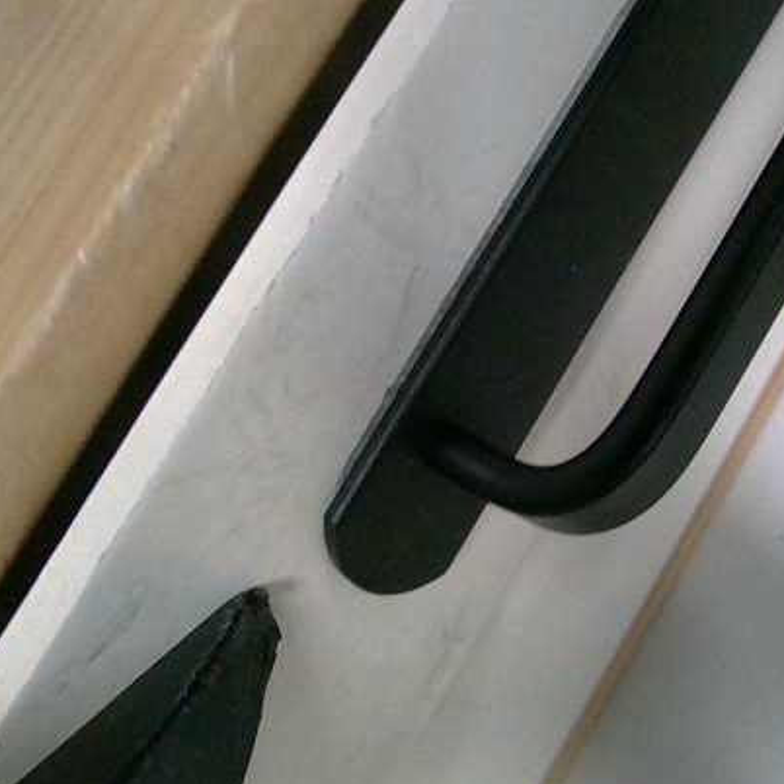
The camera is 25.1 centimetres above the floor.
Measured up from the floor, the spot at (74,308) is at 21.1 centimetres.
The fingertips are 15.9 centimetres off the floor.
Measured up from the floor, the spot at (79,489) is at 20.1 centimetres.
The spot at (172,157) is 21.1 centimetres above the floor.
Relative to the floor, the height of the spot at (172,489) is 19.8 centimetres.
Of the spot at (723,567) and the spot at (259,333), the spot at (259,333) is higher.
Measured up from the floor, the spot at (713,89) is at 15.8 centimetres.
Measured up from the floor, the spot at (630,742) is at 0.0 centimetres.
